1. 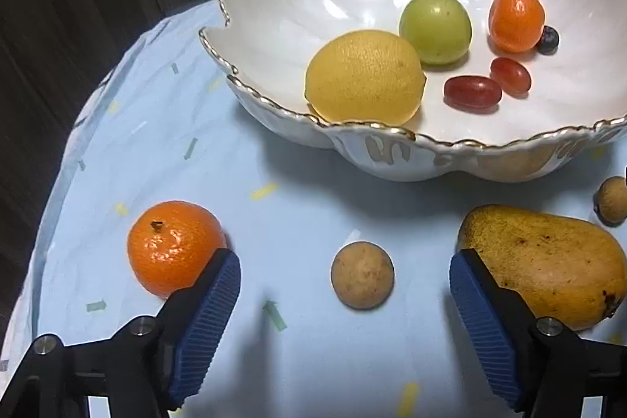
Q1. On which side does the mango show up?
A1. right

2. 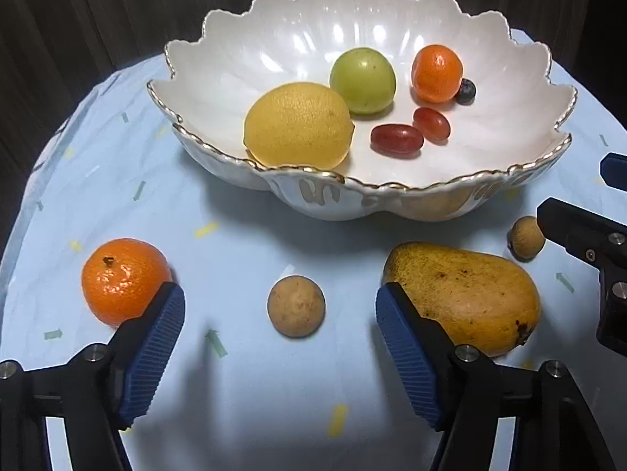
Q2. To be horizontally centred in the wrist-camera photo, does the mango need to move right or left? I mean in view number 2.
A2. left

